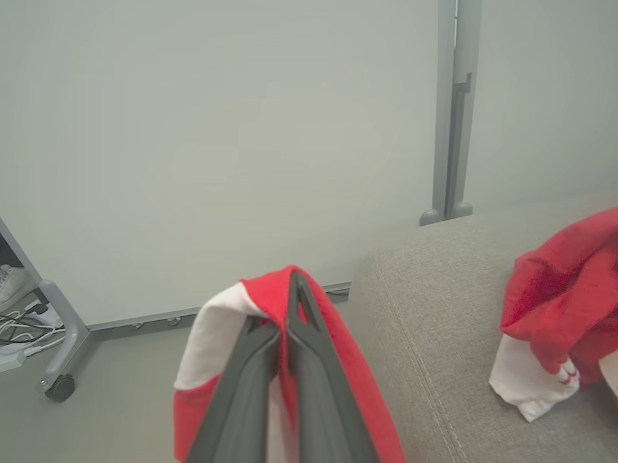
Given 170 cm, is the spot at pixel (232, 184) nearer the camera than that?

yes

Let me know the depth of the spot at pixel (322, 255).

approximately 79.8 cm

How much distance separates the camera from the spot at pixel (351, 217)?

approximately 75.9 cm

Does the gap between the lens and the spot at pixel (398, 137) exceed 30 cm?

yes

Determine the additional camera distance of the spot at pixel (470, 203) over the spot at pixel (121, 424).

approximately 15.4 cm

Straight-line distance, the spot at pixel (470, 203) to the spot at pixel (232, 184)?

approximately 55.5 cm

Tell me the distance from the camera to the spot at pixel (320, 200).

approximately 73.1 cm

